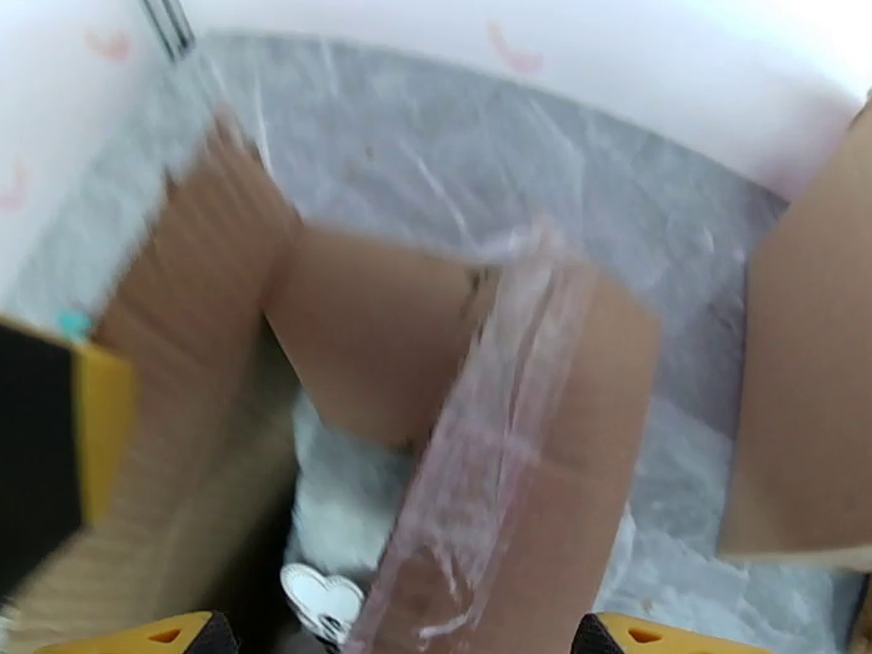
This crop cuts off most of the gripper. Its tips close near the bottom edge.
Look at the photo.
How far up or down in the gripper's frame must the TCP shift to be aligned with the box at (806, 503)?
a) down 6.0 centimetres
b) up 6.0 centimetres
a
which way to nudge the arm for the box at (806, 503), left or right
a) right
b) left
a
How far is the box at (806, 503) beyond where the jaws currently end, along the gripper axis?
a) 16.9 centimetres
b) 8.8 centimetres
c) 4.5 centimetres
b
